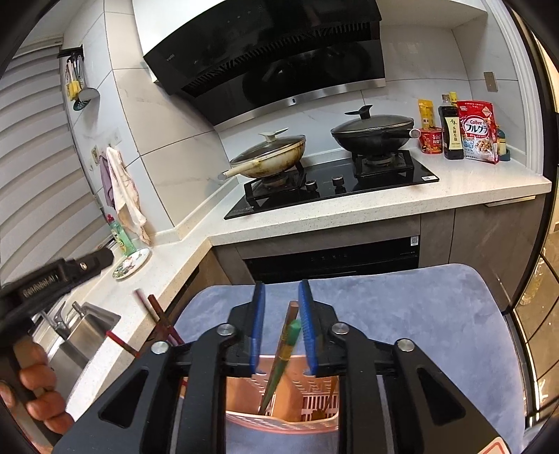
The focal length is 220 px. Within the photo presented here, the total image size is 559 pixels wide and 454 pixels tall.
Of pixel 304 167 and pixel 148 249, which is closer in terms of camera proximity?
pixel 148 249

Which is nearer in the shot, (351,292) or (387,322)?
(387,322)

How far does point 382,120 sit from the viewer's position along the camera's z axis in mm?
590

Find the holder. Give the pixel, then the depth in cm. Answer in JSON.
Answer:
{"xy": [286, 400], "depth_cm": 19.1}

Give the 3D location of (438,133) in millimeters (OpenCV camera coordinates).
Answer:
(670, -432, 666)

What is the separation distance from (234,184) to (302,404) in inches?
43.85

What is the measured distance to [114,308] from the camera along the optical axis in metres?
0.498

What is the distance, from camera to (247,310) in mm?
92

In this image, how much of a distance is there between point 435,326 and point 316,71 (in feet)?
3.167

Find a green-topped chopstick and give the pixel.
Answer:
(288, 341)

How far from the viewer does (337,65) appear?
68.0 centimetres

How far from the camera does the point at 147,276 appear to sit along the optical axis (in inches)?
23.99

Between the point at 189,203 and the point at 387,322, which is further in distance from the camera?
the point at 189,203

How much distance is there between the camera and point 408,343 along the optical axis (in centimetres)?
6.4

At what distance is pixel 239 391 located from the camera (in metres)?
0.210

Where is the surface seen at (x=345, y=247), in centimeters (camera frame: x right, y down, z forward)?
(19.3, 3.8, 63.0)

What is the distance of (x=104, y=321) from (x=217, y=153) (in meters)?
0.958

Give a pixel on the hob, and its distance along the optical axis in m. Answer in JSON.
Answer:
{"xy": [419, 171], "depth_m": 0.600}

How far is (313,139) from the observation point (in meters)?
1.013

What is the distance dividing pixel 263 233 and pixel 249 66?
70.5cm
